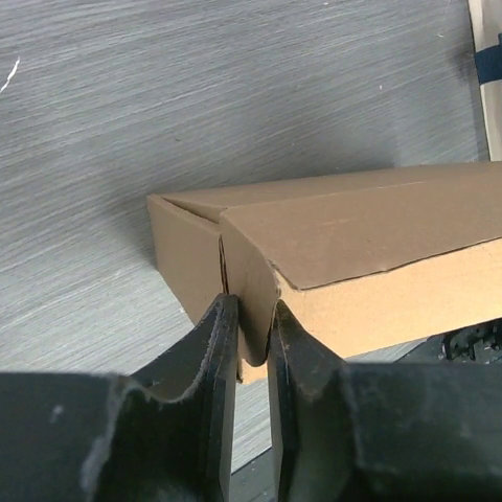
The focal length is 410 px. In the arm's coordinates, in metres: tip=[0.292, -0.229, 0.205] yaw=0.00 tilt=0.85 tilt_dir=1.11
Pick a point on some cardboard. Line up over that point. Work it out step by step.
Cardboard: pixel (390, 256)
Spot straight below the gripper: (199, 276)
Offset right in the picture ≈ 0.039 m
Offset up in the picture ≈ 0.018 m
Picture right, in the arm's axes = (cos(yaw), sin(yaw)) = (cos(0.00), sin(0.00)) = (1.000, 0.000)
Picture up, in the arm's axes = (-sin(yaw), cos(yaw)) = (0.000, 1.000)
Move = offset right × picture right + offset up × picture up = 0.039 × (1.000, 0.000) + 0.018 × (0.000, 1.000) = (0.039, 0.018) m
New position = tip + move = (0.292, -0.229) + (0.039, 0.018) = (0.331, -0.211) m
Distance to move = √(0.039² + 0.018²) = 0.043 m
Lined up already (within 0.02 m)? 0.043 ≥ 0.02, so no
